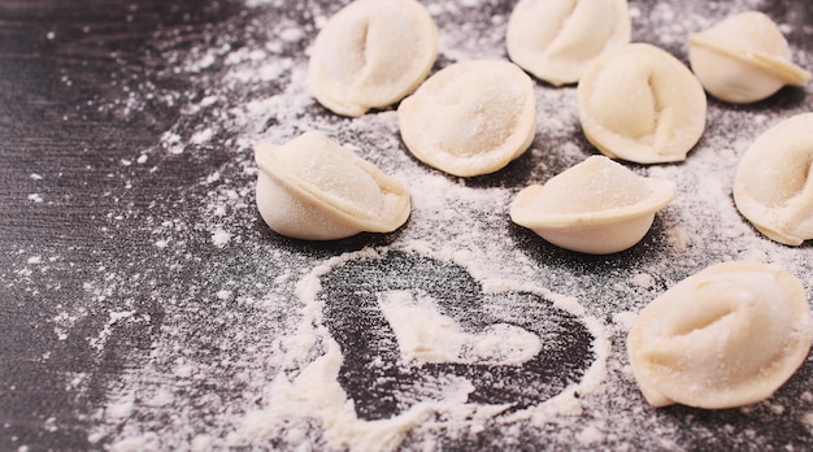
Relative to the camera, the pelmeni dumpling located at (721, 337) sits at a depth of 26.6 cm.
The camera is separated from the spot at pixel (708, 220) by 31.8 cm.
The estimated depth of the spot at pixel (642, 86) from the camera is 33.2 cm.
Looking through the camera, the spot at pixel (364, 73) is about 35.0 cm away.
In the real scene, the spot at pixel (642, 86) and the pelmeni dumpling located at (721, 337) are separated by 9.1 cm, point to point.
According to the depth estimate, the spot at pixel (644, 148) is 33.4 cm from the camera.
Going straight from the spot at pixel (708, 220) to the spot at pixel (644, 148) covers 2.8 cm.
